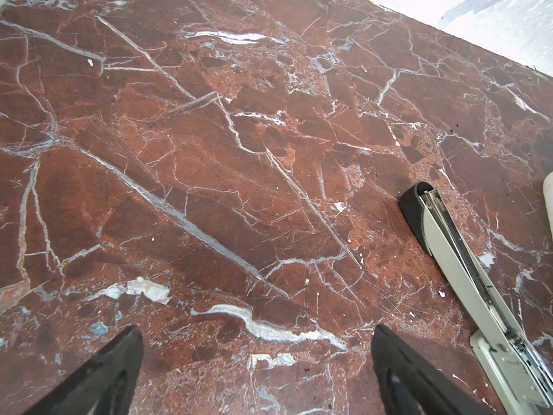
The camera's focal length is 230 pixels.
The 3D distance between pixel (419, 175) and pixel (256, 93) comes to 20.8 centimetres.
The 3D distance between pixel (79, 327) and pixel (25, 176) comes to 11.9 centimetres.
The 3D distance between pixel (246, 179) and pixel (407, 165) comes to 19.4 centimetres.
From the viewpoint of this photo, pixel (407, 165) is 28.7 centimetres away.
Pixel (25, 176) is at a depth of 16.6 centimetres.
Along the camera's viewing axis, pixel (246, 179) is 22.1 centimetres out.
